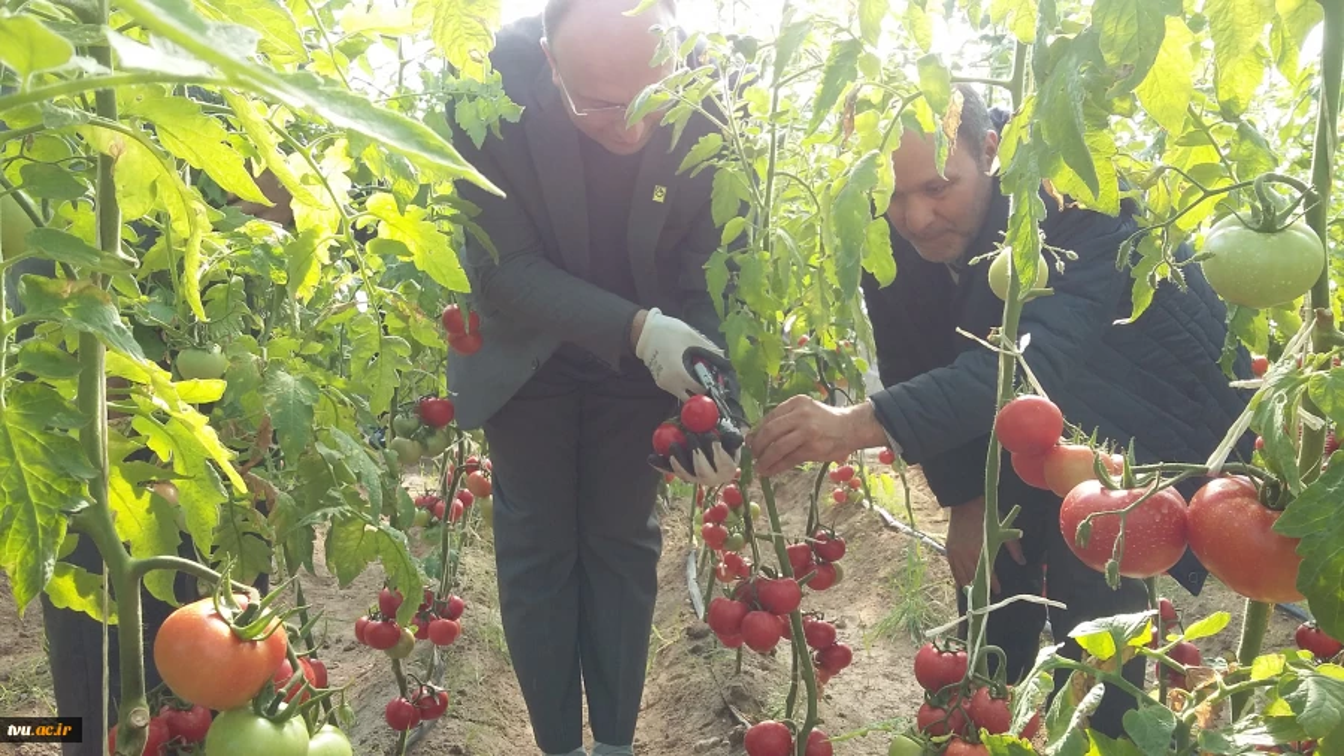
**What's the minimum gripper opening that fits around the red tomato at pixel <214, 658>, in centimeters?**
Just about 7.9 cm.

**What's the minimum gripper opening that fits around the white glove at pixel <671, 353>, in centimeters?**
Just about 9.0 cm.

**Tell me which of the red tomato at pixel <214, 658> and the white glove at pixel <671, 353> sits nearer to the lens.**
Looks like the red tomato.

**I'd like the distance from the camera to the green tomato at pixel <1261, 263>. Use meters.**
That's 0.886 m.

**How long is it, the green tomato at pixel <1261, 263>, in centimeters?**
Roughly 8.3 cm at its longest.

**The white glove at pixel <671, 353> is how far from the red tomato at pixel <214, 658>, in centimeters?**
Estimated: 102.6 cm.

